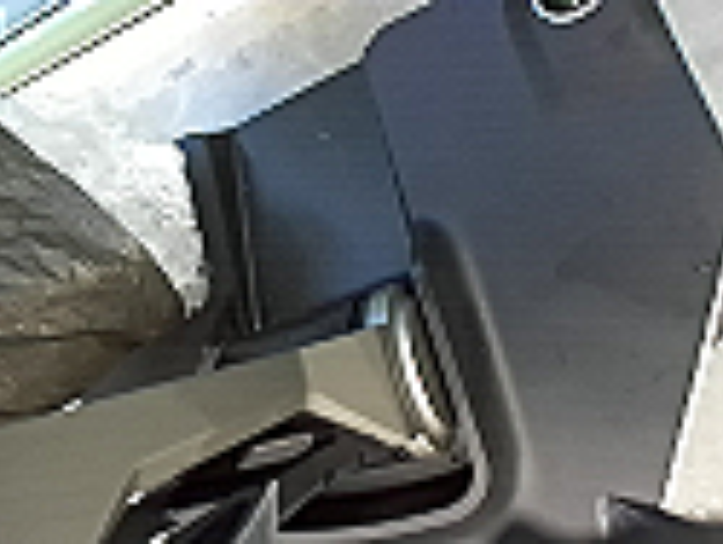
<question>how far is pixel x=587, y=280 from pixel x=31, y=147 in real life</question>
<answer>16.2 in.</answer>
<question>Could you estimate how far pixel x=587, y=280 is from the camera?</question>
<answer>14.4 in.</answer>
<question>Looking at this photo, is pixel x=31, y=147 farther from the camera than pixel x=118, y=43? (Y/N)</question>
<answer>N.</answer>
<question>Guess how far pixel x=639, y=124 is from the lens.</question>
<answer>14.6 in.</answer>
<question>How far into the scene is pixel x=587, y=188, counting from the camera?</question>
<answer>14.9 in.</answer>
